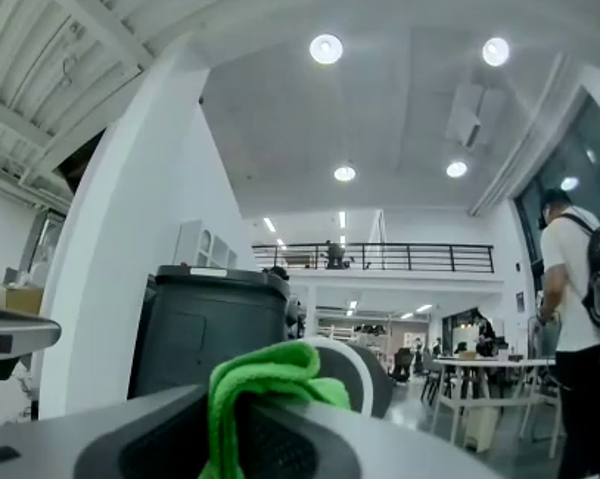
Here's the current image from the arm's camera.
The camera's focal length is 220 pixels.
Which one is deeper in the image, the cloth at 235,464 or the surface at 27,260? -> the surface at 27,260
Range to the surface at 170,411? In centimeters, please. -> Maybe 5.5 centimeters.
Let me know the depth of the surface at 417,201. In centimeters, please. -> It's 602.1 centimeters away.
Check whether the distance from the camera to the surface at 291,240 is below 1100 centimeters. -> Yep.
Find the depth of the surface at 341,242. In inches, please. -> The depth is 254.0 inches.
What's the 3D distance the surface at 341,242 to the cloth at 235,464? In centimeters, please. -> That's roughly 648.6 centimeters.
